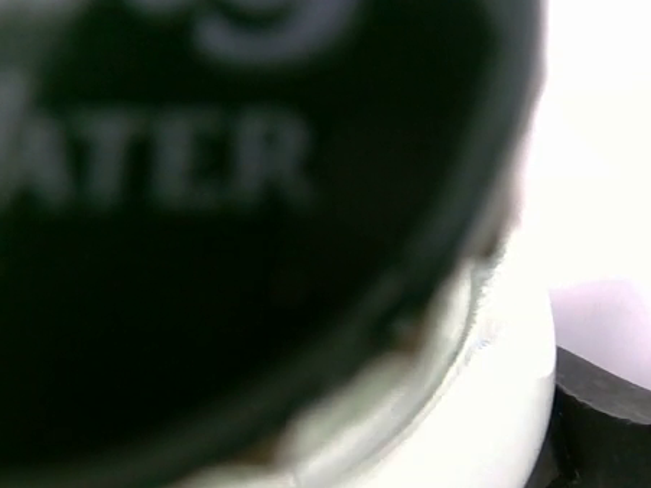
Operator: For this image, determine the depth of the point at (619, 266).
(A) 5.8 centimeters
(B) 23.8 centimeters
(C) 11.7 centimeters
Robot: (B)
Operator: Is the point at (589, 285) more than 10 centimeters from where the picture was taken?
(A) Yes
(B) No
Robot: (A)
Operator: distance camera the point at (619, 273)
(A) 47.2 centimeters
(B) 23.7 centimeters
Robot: (B)
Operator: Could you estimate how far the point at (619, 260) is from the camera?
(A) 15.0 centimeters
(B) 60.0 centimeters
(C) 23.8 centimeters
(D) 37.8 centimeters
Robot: (C)
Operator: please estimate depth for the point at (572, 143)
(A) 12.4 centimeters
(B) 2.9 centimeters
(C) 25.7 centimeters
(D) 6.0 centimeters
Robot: (C)
